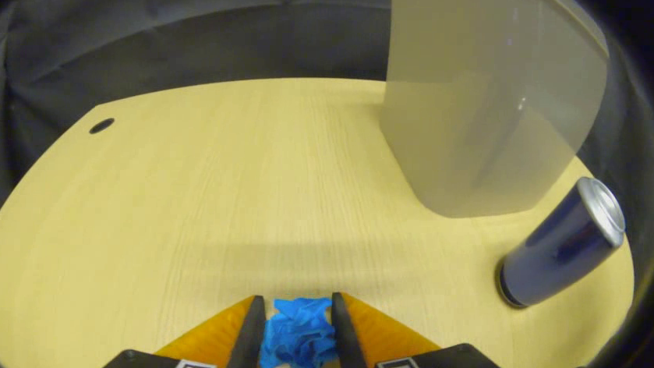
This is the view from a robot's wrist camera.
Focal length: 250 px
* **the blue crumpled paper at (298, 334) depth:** 11.5 centimetres
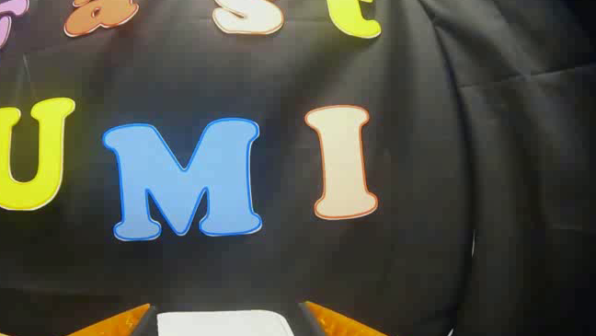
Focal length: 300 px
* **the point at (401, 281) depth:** 72.0 centimetres
